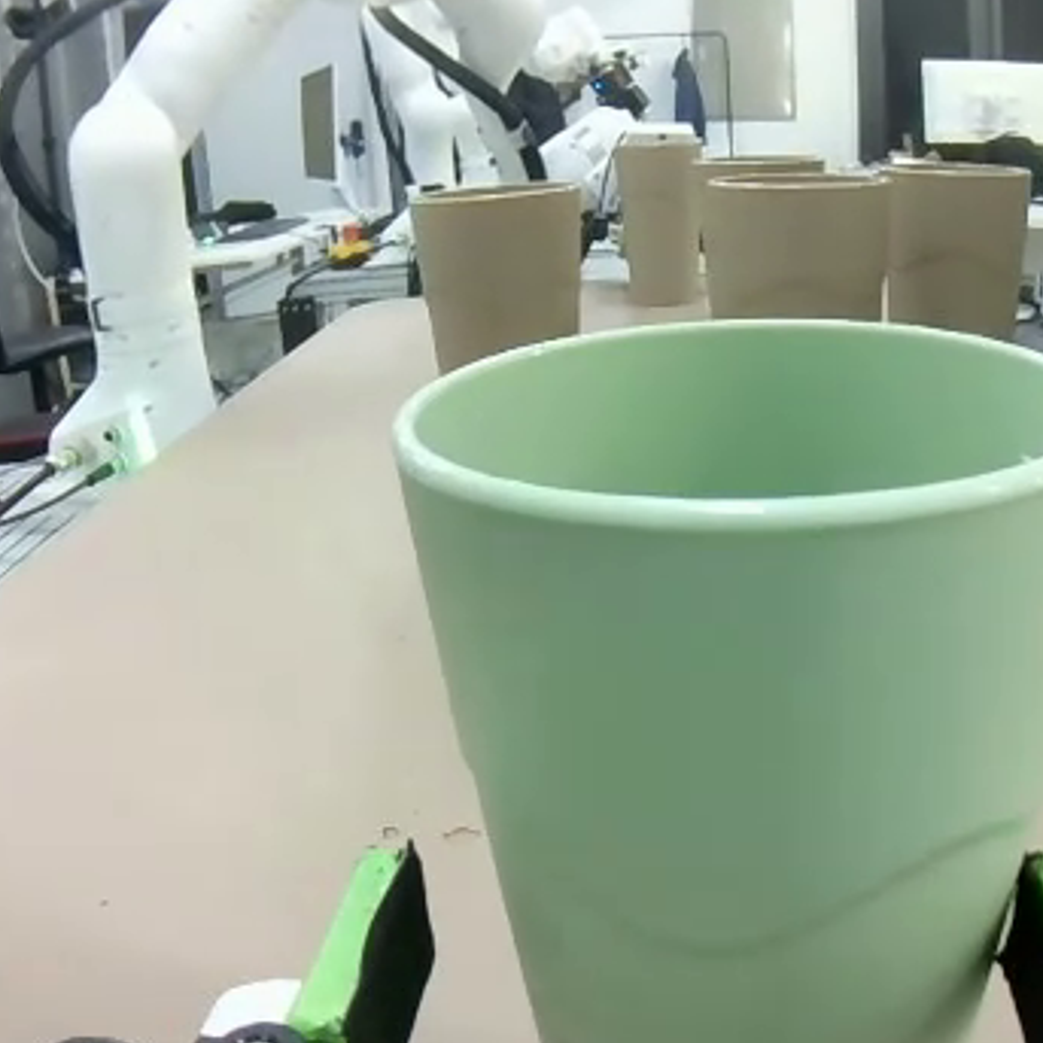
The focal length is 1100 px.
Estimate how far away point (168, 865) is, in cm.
30.4
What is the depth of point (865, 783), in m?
0.087
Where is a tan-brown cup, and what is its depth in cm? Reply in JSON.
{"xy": [497, 244], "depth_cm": 50.8}
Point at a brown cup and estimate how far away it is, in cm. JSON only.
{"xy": [795, 244], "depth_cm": 47.9}
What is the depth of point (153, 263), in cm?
98.0
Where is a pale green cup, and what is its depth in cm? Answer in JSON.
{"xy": [767, 573], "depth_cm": 7.8}
